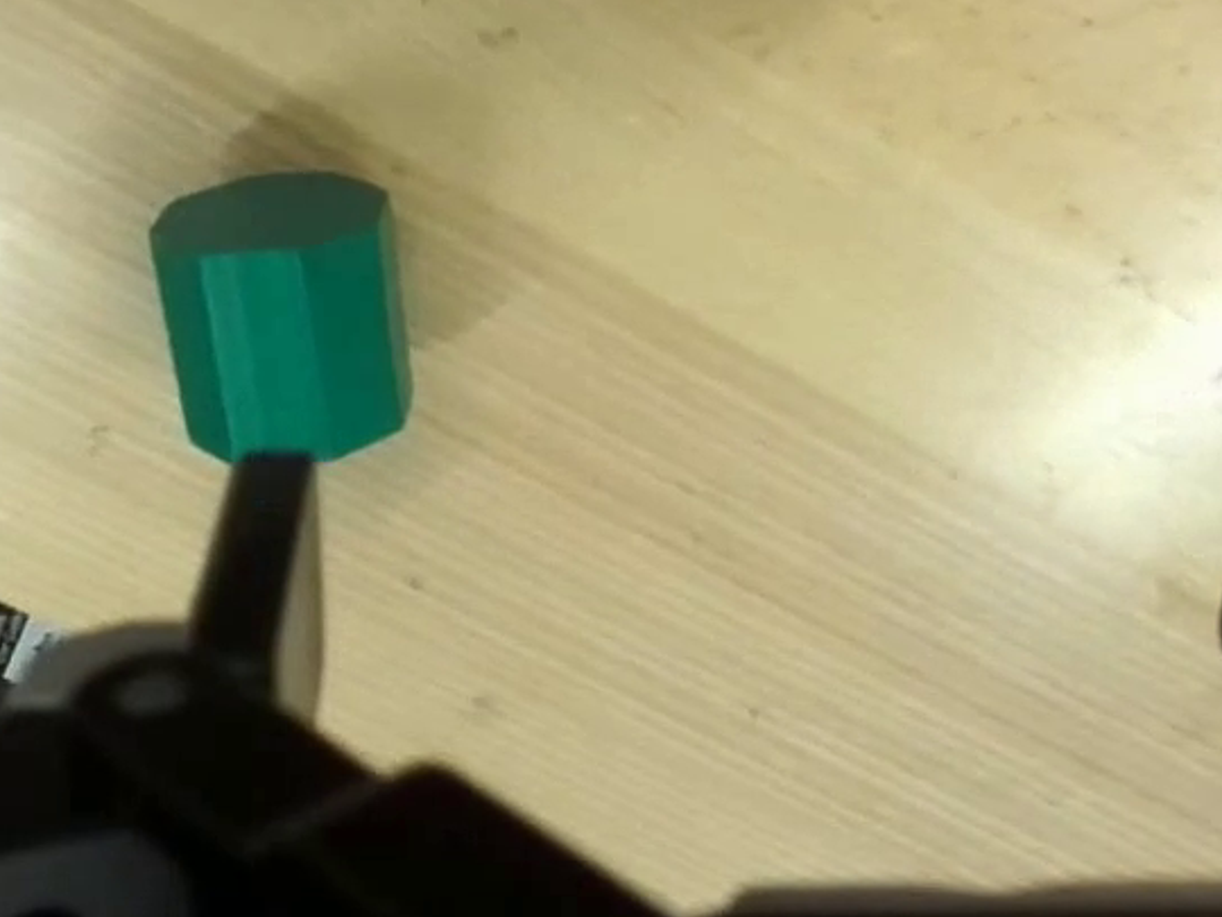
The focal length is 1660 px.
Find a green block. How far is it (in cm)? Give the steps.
Position in the image: (268, 243)
Opposite edges: (168, 332), (400, 305)
Span in pixels = sqrt((400 - 168)^2 + (332 - 305)^2) = 234 px
True span: about 3.7 cm
Distance = focal length * true span / span in pixels = 1660 * 3.7 / 234 = 26.2 cm
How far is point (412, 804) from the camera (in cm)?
9.3
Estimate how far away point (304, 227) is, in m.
0.261
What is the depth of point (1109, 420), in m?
0.298
